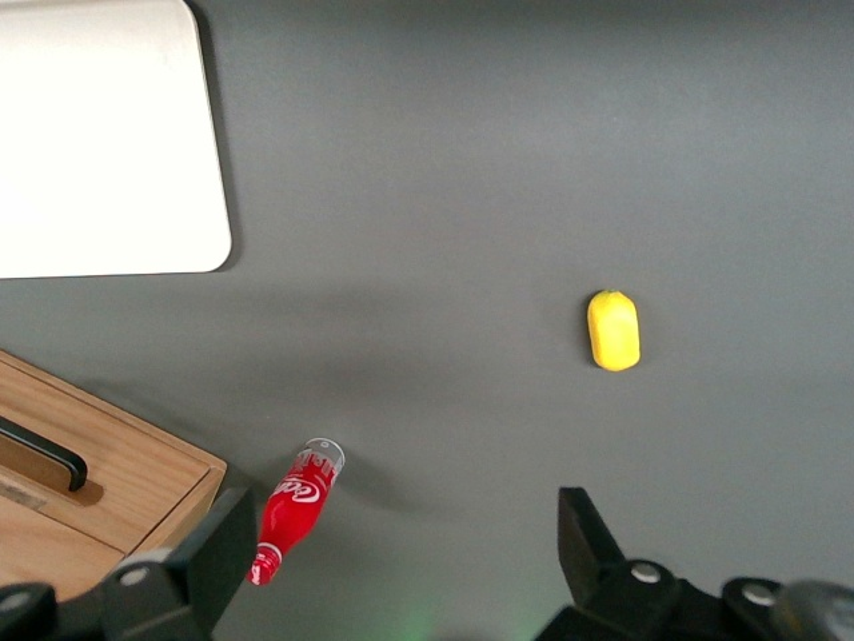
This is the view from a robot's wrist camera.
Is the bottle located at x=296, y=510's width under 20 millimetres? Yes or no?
No.
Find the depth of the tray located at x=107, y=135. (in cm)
52.2
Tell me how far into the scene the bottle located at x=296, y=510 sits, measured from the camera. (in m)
0.491
